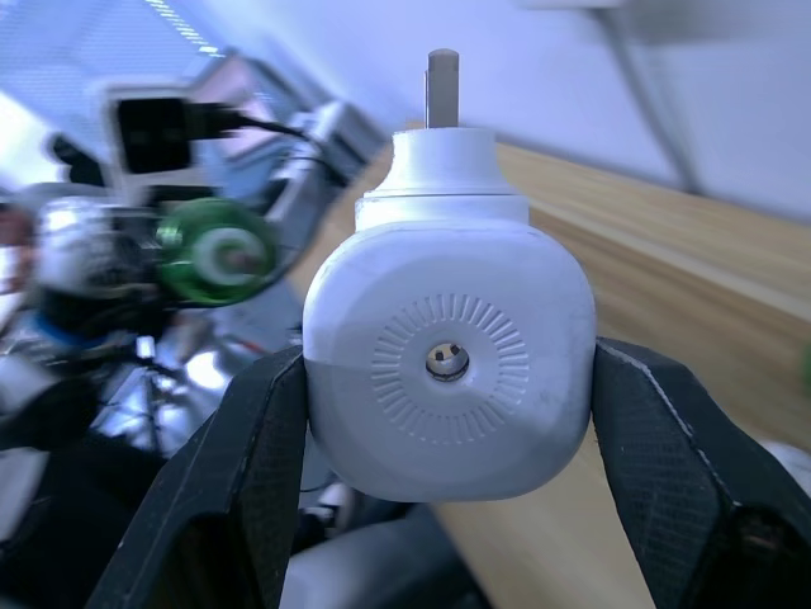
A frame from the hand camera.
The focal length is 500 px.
Which of the green liquid bottle and the metal prong is at the greater distance from the camera?
the green liquid bottle
What's the green liquid bottle's width?
approximately 1.9 inches
